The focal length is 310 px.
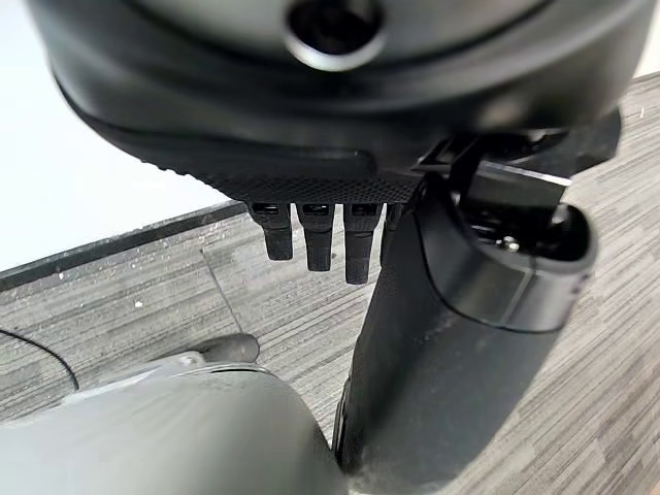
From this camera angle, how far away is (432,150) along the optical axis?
5.6 cm

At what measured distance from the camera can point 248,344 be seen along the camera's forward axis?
0.571m

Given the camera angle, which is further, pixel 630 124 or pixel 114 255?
pixel 630 124

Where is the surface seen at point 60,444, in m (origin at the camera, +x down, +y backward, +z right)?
(0.068, -0.114, -0.104)

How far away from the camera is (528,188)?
0.179 feet

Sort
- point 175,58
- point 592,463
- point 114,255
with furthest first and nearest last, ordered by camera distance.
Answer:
point 592,463 → point 114,255 → point 175,58

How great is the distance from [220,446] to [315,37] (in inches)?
5.07

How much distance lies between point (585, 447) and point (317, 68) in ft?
3.841

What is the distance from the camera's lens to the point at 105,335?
20.46 inches

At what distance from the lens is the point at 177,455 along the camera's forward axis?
0.360 feet

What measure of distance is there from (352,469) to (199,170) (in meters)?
0.089

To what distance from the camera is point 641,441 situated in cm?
94.8

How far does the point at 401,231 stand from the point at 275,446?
0.334 feet

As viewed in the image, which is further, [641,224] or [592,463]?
[641,224]

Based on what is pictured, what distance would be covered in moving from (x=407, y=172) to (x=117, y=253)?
2.058 feet

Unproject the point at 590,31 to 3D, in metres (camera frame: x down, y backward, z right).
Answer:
(-0.028, -0.038, 0.030)

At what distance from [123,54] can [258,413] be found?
0.126 meters

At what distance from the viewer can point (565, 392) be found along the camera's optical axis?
0.843 metres

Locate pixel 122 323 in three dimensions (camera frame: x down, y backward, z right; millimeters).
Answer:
(108, -528, -373)

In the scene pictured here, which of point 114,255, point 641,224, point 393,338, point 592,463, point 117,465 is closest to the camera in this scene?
point 393,338

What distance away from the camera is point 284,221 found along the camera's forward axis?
0.147 meters

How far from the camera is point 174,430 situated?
0.118m

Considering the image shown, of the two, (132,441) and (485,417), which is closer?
(485,417)
